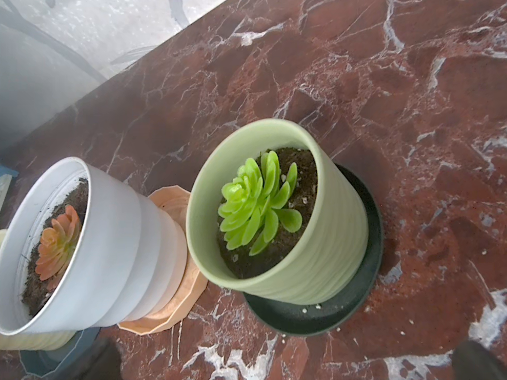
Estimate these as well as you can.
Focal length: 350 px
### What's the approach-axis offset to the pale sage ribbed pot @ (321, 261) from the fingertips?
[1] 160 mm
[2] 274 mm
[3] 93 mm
[3] 93 mm

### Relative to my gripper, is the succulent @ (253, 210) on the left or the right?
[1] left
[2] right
[1] left

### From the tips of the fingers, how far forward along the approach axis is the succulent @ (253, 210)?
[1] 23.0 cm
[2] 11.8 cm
[2] 11.8 cm

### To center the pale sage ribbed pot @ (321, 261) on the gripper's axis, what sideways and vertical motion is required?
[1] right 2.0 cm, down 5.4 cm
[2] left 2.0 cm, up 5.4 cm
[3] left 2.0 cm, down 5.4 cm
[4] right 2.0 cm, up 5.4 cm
[1] right 2.0 cm, down 5.4 cm

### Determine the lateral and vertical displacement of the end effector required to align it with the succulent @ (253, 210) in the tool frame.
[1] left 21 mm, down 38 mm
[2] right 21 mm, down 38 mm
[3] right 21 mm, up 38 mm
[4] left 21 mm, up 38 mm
[1] left 21 mm, down 38 mm

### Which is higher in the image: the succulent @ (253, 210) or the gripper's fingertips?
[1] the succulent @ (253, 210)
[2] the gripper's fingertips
[1] the succulent @ (253, 210)

